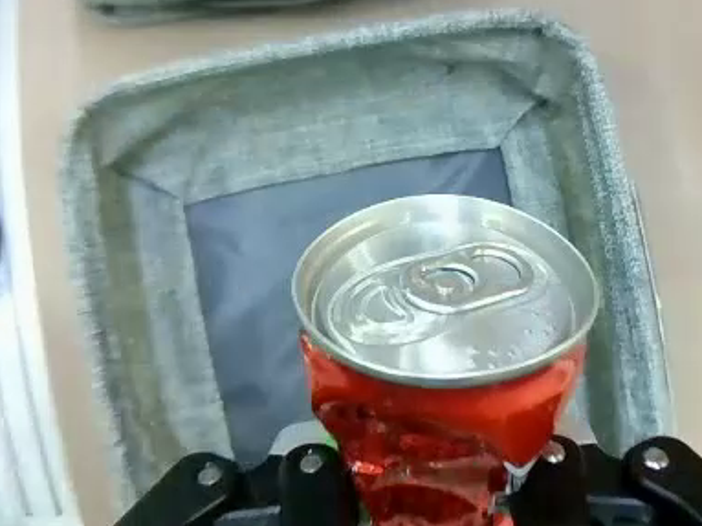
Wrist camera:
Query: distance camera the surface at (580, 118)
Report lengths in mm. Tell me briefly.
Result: I'd estimate 265 mm.
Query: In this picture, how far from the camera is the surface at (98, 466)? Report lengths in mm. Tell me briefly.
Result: 330 mm or so.
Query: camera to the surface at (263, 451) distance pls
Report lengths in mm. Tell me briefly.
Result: That's 326 mm.
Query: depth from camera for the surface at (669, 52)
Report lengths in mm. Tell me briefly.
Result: 331 mm or so.
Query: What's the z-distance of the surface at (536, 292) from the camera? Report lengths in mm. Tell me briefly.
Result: That's 116 mm.
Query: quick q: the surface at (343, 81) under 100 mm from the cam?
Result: No
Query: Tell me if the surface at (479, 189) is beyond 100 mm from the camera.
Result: Yes
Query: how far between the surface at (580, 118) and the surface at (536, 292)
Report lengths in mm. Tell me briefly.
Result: About 175 mm apart.
